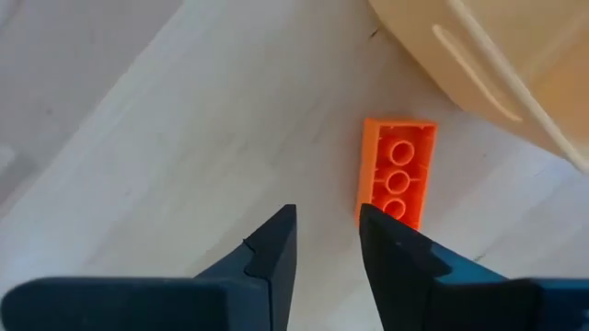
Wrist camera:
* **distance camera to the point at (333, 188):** 17.9 centimeters
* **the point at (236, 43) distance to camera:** 14.6 centimeters
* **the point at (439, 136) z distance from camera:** 17.7 centimeters
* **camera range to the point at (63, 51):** 13.8 centimeters
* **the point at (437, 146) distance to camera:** 17.9 centimeters
